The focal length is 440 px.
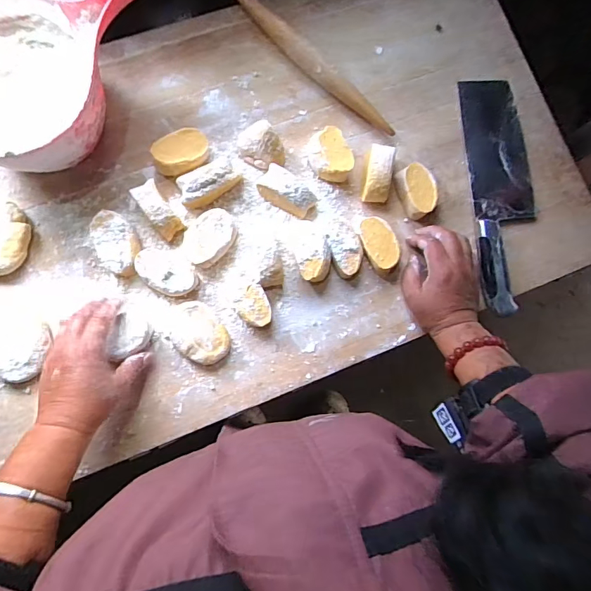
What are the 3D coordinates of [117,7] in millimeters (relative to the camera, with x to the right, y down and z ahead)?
(-158, -257, 391)

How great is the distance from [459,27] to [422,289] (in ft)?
1.066

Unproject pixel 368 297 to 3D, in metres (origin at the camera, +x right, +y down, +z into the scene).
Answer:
(0.081, 0.003, 0.489)

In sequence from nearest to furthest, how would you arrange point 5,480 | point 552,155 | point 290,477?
1. point 290,477
2. point 5,480
3. point 552,155

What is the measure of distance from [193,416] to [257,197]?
9.77 inches

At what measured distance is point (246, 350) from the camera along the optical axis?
0.473 metres

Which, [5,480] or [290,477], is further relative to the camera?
[5,480]

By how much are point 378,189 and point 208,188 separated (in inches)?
7.14

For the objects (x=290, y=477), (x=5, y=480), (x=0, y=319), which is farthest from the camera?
(x=0, y=319)

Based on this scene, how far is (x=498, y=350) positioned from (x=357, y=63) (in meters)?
0.360

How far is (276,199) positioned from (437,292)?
0.193 meters

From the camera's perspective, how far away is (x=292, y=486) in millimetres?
252

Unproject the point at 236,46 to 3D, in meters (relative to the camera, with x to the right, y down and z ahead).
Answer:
(-0.068, -0.285, 0.503)

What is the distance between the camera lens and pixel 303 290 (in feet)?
1.595

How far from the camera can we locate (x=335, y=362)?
1.572 ft

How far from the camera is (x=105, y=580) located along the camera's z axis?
0.210 meters

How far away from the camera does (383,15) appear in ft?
1.715

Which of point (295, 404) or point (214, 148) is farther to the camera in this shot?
point (295, 404)

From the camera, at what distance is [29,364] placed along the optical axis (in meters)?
0.445

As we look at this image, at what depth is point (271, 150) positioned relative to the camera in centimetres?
46.7

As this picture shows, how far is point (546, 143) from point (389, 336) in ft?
0.963

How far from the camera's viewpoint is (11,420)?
452mm
